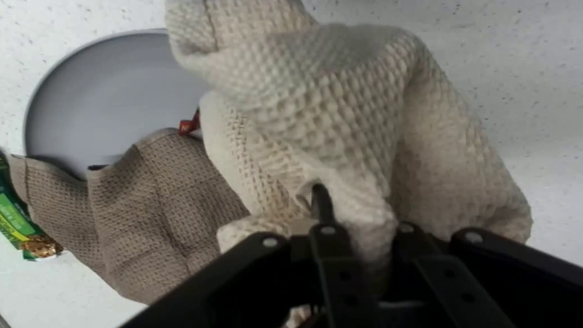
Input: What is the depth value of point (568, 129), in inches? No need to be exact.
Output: 15in
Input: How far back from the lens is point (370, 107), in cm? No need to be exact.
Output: 13cm
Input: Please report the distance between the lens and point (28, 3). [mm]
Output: 297mm
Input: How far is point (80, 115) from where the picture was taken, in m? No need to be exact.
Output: 0.35m
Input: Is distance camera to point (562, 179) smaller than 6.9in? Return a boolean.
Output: false
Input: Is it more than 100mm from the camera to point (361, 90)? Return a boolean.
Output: true
